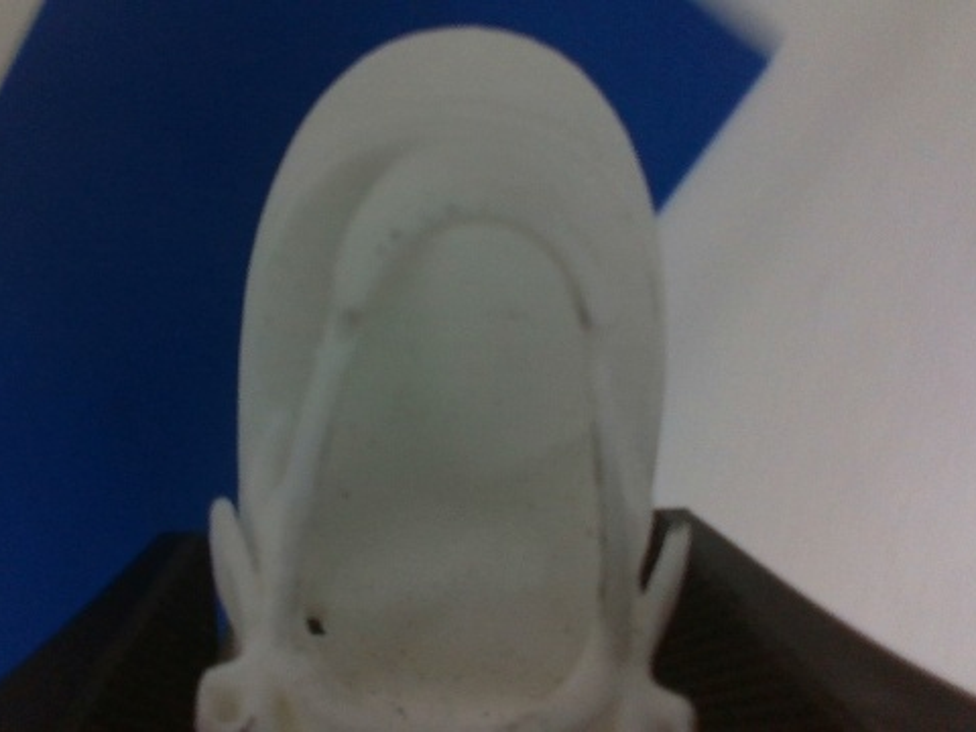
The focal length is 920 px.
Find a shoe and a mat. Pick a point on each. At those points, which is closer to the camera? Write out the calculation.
Shoe: at (458, 387), depth ~ 13.2 cm
Mat: at (82, 348), depth ~ 16.7 cm
Depths: 13.2 < 16.7
Answer: shoe
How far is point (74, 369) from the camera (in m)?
0.17
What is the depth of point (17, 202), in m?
0.16
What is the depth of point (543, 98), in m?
0.16
